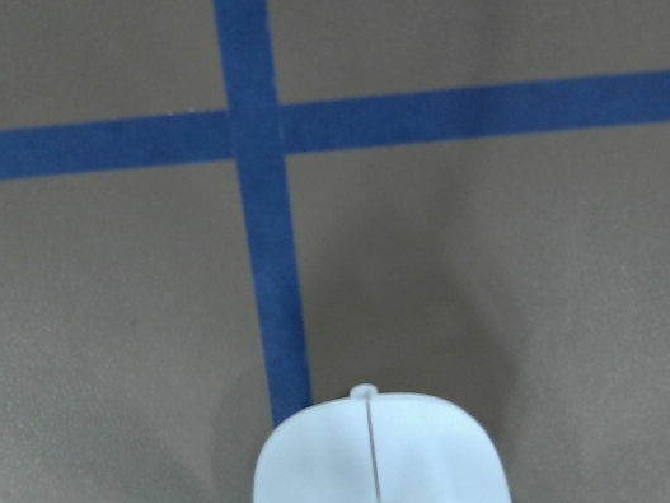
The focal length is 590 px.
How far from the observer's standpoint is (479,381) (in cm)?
13.7

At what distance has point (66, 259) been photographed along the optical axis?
12.9 cm

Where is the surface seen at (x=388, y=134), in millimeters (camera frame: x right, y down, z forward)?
(11, -24, 121)

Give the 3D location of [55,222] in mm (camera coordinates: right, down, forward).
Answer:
(-60, -6, 127)

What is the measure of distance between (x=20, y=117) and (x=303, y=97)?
5.8 centimetres

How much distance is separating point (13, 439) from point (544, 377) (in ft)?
0.427

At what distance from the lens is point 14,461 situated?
5.89 inches

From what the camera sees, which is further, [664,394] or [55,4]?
[664,394]

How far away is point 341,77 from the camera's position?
117mm

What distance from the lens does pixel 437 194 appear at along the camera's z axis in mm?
123

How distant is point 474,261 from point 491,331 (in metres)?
0.017

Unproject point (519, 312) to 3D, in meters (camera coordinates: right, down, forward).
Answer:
(0.041, 0.014, 0.130)

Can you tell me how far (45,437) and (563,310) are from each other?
12.8 cm

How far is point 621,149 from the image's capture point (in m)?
0.121

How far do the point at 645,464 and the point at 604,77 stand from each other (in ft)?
0.312

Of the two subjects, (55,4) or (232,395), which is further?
(232,395)

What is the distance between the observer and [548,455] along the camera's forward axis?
14.3 cm

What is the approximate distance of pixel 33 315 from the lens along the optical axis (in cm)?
13.4

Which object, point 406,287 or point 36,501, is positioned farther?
point 36,501

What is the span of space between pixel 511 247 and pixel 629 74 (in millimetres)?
41

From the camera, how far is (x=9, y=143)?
0.403 ft
